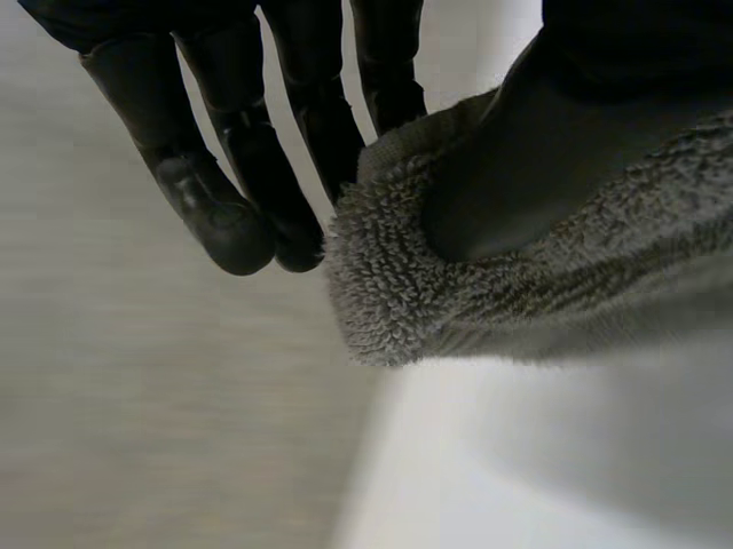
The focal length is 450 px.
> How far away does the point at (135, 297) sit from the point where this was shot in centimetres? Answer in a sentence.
The distance from the camera to the point at (135, 297) is 48.5cm.
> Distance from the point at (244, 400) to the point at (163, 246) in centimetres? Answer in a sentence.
The estimated distance from the point at (244, 400) to the point at (163, 246) is 19.6cm.
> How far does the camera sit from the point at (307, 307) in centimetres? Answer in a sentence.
The camera sees the point at (307, 307) at a depth of 54.1cm.
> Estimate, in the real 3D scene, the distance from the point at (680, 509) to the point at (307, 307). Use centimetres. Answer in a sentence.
distance from the point at (680, 509) to the point at (307, 307) is roughly 39.7cm
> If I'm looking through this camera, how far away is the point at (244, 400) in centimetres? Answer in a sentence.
From the lens, the point at (244, 400) is about 50.6cm away.
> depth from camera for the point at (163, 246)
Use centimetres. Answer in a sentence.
The range from the camera to the point at (163, 246) is 49.9cm.
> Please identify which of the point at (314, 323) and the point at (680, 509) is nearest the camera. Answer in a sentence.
In the comparison between the point at (314, 323) and the point at (680, 509), the closer to the camera is the point at (680, 509).
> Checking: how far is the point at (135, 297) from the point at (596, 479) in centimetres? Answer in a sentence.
The distance separating the point at (135, 297) and the point at (596, 479) is roughly 45.7cm.
